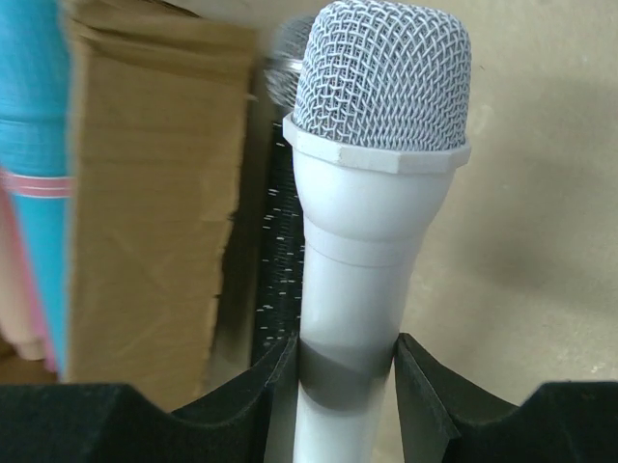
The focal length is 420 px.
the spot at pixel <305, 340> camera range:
124 millimeters
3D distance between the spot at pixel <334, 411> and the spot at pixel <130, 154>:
116 millimeters
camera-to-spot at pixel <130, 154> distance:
162 millimeters
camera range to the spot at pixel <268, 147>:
252 millimeters
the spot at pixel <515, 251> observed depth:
179 millimeters
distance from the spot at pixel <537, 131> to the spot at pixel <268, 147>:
147 millimeters
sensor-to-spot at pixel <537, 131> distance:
167 millimeters
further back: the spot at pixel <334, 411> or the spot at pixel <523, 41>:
The spot at pixel <523, 41>
